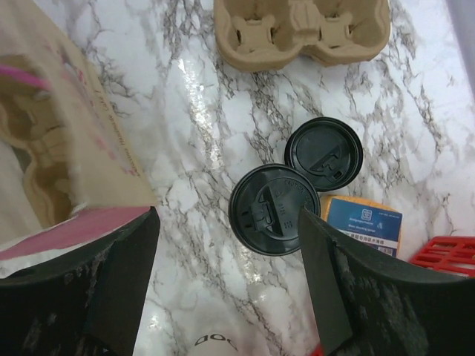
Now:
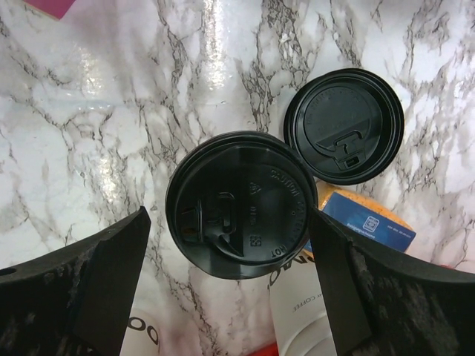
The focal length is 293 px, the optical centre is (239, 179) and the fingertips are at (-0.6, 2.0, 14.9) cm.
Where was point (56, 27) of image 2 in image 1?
[131, 142]
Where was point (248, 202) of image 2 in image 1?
[277, 202]
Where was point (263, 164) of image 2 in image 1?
[279, 178]
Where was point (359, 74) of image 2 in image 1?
[322, 120]
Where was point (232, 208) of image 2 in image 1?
[269, 208]
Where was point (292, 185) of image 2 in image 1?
[299, 187]
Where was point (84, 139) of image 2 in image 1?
[156, 206]
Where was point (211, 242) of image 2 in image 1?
[262, 231]
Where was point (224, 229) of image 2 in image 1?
[267, 222]
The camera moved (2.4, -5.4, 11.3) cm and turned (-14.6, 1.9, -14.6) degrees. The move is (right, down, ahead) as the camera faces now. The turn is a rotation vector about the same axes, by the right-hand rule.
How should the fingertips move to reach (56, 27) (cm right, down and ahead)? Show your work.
In image 1: (131, 142)
Lens distortion: small
With the camera's turn undone = (131, 142) rotated by (14.6, -1.9, 14.6) degrees = (135, 31)
Parallax in x = 135 - 56 = 79 px
Pixels from centre = 135 - 239 = -104 px
Depth = (focal length · move right - pixels from centre · move ahead) / parallax = (293 · 2.4 - (-104) · 11.3) / 79 = (703.2 - (-1175.2)) / 79 = 1878.4 / 79 = 23.8 cm
Right of the camera ≈ -15.2 cm
Down from the camera ≈ -12.5 cm
From the fingertips = (right, down, depth) - fingertips = (-15.2, -12.5, 23.8) - (-0.6, 2.0, 14.9) = (-14.6, -14.5, 8.9) cm
Between the fingers? no
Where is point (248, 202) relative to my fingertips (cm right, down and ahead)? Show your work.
In image 1: (277, 202)
Lens distortion: small
With the camera's turn undone = (277, 202) rotated by (14.6, -1.9, 14.6) degrees = (270, 135)
Parallax in y = 135 - 202 = -67 px
Pixels from centre = 135 - 179 = -44 px
Depth = (focal length · move down - pixels from centre · move ahead) / parallax = (293 · (-5.4) - (-44) · 11.3) / (-67) = (-1582.2 - (-497.2)) / (-67) = -1085 / (-67) = 16.2 cm
Right of the camera = (x - centre x) · depth / focal length = (248 - 239) · 16.2 / 293 = 0.5 cm
Down from the camera = (y - centre y) · depth / focal length = (202 - 179) · 16.2 / 293 = 1.3 cm
From the fingertips = (right, down, depth) - fingertips = (0.5, 1.3, 16.2) - (-0.6, 2.0, 14.9) = (1.1, -0.7, 1.3) cm
Between the fingers? maybe
